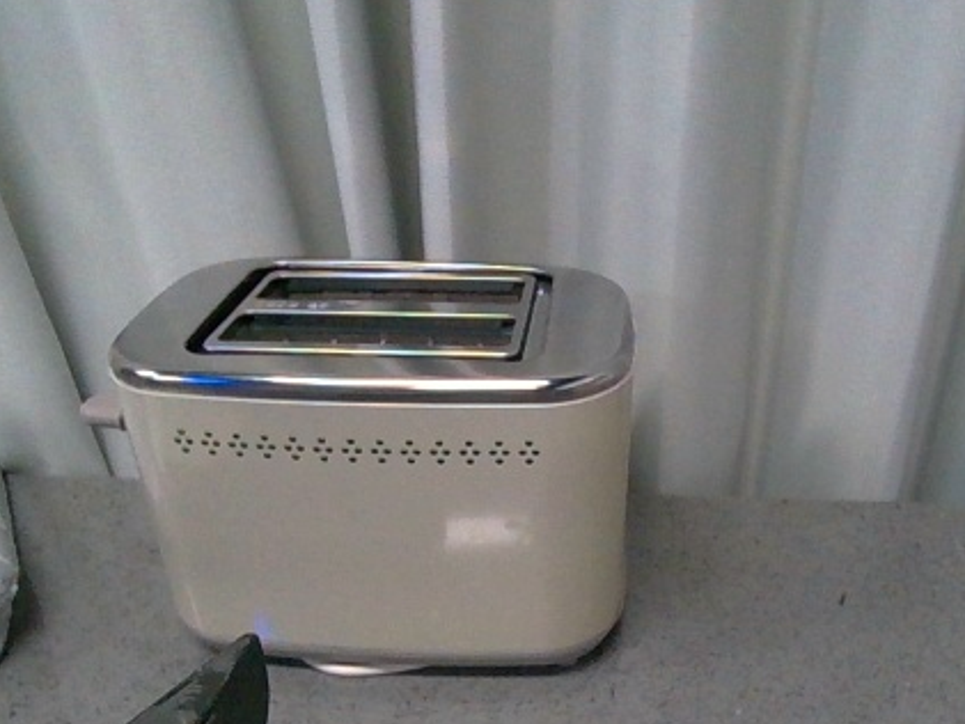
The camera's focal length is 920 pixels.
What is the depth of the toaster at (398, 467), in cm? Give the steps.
Real size ≈ 23.3 cm
Endpoints: (138, 462), (626, 473)
Apparent size = sqrt((626 - 138)^2 + (473 - 462)^2) = 488 px
Distance = focal length * real size / apparent size = 920 * 23.3 / 488 = 43.9 cm
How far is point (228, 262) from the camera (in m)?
0.525
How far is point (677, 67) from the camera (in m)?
0.508
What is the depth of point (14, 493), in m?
0.653
